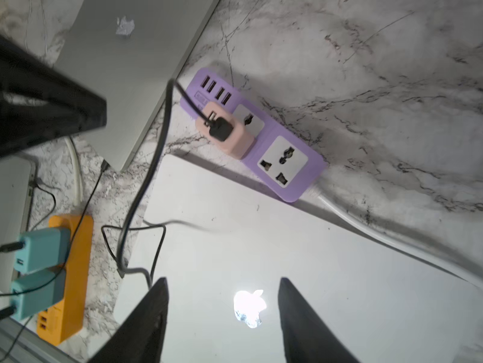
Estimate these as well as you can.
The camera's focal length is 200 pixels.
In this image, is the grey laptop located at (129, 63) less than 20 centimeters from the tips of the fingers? nope
